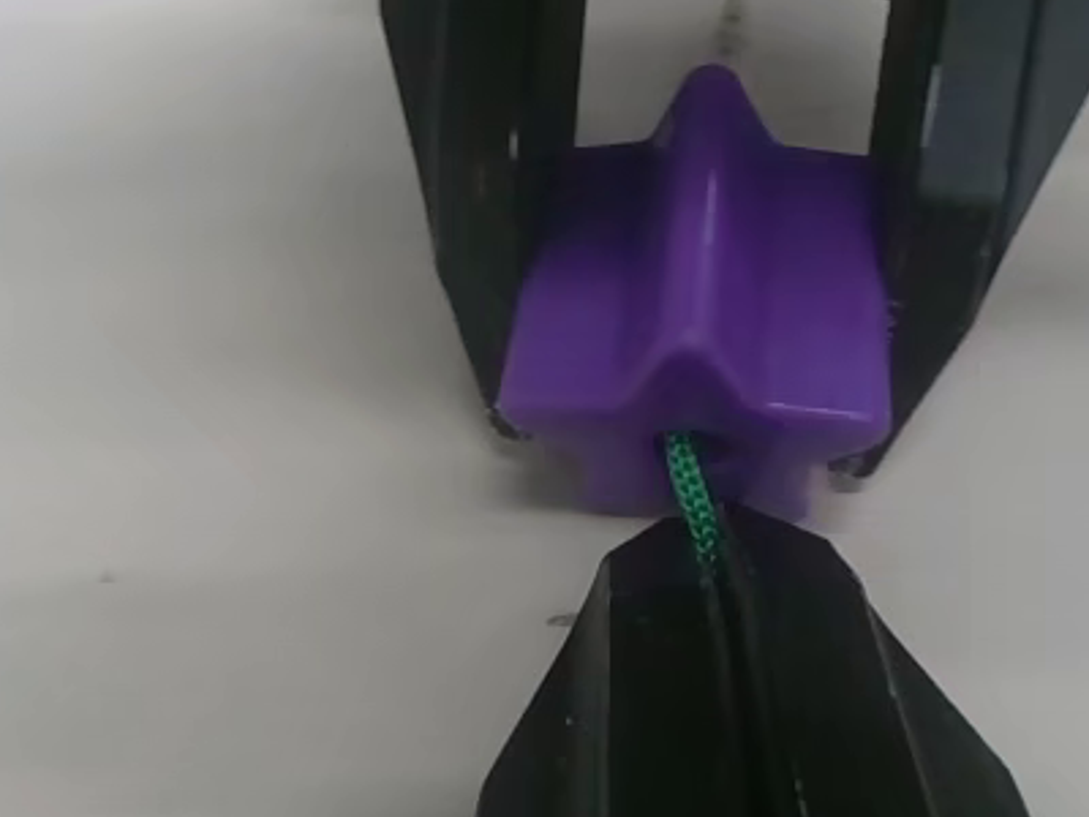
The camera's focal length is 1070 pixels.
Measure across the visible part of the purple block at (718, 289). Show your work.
Physical size ≈ 3.1 cm
Opposite edges: (525, 283), (887, 295)
Size in pixels = √((887 - 525)² + (295 - 283)²) = 362 px
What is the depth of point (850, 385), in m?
0.086
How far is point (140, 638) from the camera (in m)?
0.100
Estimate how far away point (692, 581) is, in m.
0.081
